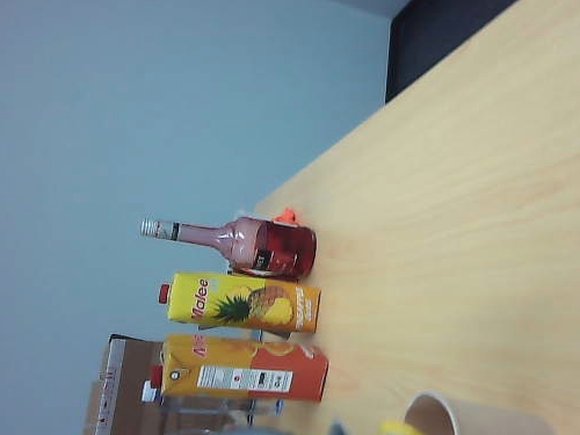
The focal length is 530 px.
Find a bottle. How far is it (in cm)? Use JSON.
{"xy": [267, 248], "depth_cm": 88.1}
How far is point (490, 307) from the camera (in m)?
0.464
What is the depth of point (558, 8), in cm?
44.0
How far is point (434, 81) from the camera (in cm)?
61.7
